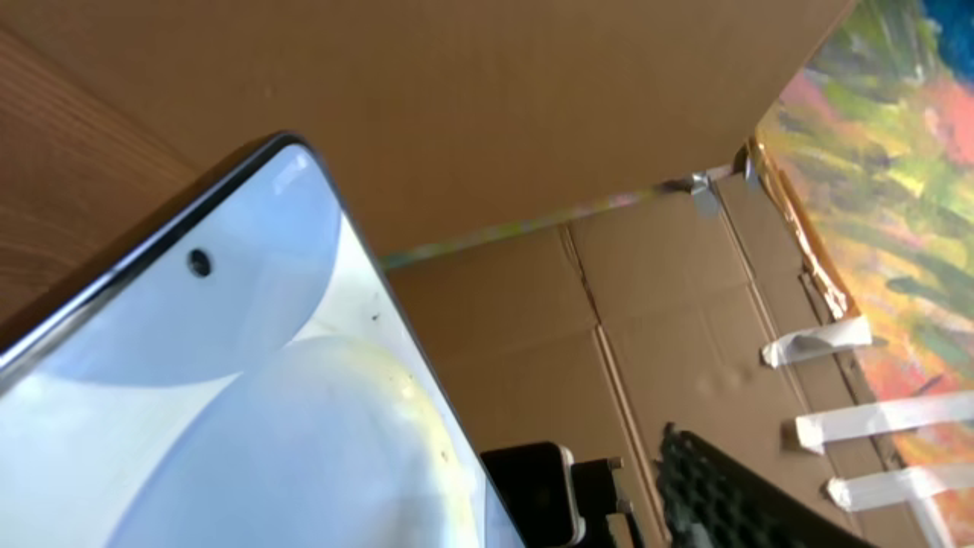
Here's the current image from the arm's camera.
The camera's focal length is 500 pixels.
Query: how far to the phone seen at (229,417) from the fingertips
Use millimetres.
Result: ~52 millimetres
